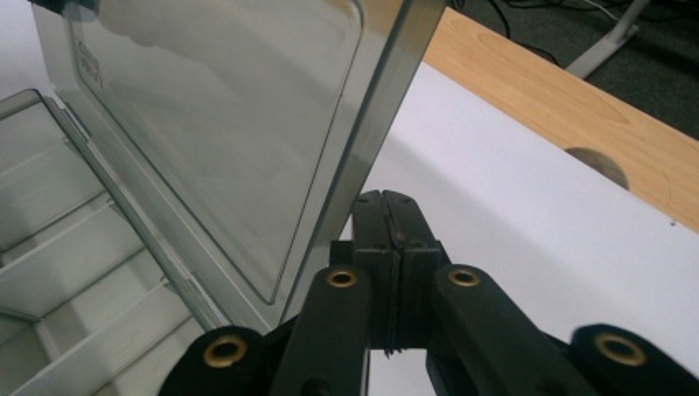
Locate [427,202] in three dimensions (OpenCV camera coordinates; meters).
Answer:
(0.046, 0.003, 0.209)

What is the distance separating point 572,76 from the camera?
0.957 ft

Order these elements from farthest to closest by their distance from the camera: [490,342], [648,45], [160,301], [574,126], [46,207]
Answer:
1. [648,45]
2. [574,126]
3. [46,207]
4. [160,301]
5. [490,342]

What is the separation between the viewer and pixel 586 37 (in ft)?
4.36

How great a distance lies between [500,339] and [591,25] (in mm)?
1732

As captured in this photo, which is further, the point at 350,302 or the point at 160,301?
the point at 160,301

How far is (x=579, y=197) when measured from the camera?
0.21 meters

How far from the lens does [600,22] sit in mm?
1375

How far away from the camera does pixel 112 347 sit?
14.4cm

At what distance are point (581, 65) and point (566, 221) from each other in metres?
1.29

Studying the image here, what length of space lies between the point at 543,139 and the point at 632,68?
53.90 inches

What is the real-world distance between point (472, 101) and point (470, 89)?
3.9 centimetres

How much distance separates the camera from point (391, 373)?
16.4 centimetres

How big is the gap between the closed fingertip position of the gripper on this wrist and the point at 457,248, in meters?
0.10

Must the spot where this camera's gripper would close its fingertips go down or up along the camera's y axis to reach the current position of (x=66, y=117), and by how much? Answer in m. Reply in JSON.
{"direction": "up", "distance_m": 0.049}

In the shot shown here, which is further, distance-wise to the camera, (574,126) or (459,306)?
(574,126)

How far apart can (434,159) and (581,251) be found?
9.6cm

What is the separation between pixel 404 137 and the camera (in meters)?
0.23

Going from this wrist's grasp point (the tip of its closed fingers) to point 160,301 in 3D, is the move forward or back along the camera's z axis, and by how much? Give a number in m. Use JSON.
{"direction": "forward", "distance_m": 0.034}

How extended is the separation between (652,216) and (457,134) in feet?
0.39

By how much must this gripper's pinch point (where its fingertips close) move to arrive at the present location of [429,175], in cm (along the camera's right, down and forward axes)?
(4.0, -2.0, 10.6)

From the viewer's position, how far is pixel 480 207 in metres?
0.21

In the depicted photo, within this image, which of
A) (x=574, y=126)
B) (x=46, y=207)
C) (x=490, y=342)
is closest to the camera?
(x=490, y=342)

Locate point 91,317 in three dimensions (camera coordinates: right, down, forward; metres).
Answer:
(-0.125, 0.058, 0.173)

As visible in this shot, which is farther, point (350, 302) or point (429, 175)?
point (429, 175)

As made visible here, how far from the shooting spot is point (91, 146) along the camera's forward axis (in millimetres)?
180

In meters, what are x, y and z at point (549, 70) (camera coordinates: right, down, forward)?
(0.166, -0.106, 0.295)
